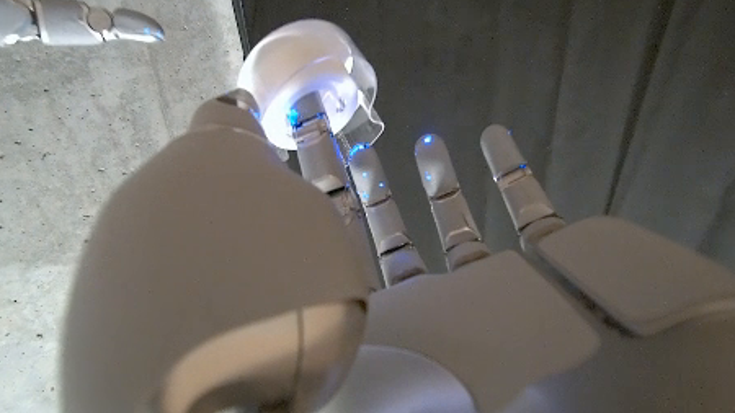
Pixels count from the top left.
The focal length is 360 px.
- The spot at (71, 198) and the spot at (412, 25): which is further from the camera? Tell me briefly.
- I think the spot at (71, 198).
- Please tell me the depth of the spot at (565, 48) as seen from the camera. Tell me briefly.
- About 18 inches.
- Need depth of the spot at (82, 175) from the camera. Tell me briefly.
- Estimated at 27 inches.
- Where along the depth axis is the spot at (605, 48), counting from the camera? Tell me briefly.
- Somewhere near 17 inches.
- I'd like the distance from the camera to the spot at (680, 199). Tell me briefly.
- The spot at (680, 199) sits about 17 inches away.
- What's the depth to the spot at (69, 59)? Tell me briefly.
- Roughly 24 inches from the viewpoint.
